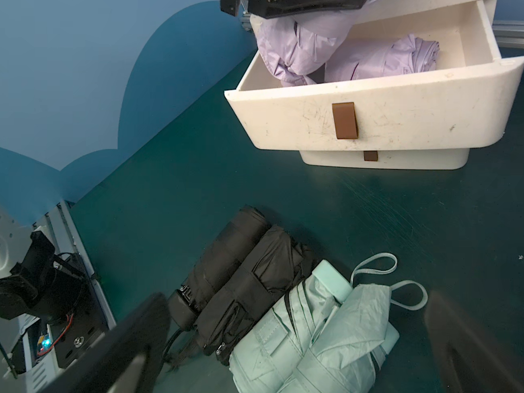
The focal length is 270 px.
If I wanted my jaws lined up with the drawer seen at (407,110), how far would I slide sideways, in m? 0.101 m to the right.
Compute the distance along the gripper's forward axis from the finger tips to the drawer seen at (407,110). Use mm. 172 mm.
